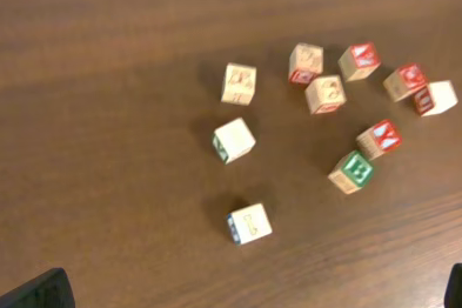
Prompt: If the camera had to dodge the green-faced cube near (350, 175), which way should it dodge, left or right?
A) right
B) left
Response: B

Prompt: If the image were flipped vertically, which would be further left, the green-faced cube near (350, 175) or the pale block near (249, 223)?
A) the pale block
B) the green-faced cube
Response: A

